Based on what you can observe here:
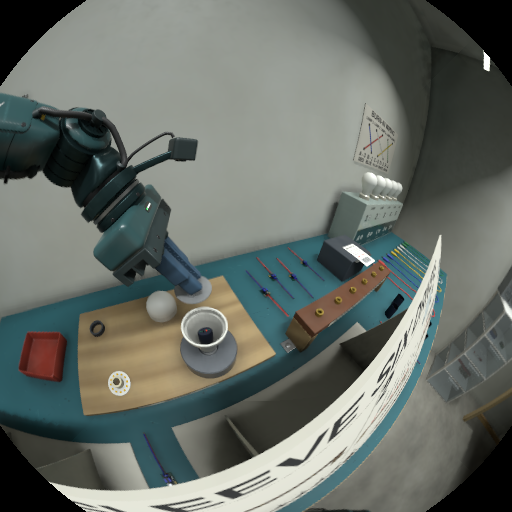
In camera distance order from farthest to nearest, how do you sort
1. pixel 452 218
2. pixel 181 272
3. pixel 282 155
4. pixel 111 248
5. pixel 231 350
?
pixel 452 218 > pixel 282 155 > pixel 231 350 > pixel 181 272 > pixel 111 248

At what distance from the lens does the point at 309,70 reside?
28.2 centimetres

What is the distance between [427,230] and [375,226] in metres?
0.997

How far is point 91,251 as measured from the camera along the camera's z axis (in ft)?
0.941

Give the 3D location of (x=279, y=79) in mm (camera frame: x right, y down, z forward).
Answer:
(53, -395, 277)

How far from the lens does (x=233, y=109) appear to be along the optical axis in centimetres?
28.7

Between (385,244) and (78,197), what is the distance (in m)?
1.001

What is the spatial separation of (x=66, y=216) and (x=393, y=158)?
51.44 inches

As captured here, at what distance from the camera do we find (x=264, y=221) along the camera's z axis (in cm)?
51.2

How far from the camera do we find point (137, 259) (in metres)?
0.127

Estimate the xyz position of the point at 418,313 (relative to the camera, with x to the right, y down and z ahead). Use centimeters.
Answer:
(9.4, 3.3, 7.4)

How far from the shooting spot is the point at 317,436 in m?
0.028

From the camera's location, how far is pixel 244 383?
24.8cm

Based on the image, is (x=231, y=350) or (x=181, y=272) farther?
(x=231, y=350)

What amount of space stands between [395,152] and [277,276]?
0.965 meters

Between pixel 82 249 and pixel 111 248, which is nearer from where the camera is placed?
pixel 111 248

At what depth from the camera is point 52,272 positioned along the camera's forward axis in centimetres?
23.7

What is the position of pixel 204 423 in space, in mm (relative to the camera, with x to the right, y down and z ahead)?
(-74, 241, 181)

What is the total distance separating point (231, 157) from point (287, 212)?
0.249m

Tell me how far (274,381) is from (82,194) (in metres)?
0.351

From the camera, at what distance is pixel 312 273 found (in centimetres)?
49.6

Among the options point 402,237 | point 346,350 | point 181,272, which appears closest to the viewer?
point 181,272

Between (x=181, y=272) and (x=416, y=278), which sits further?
(x=416, y=278)
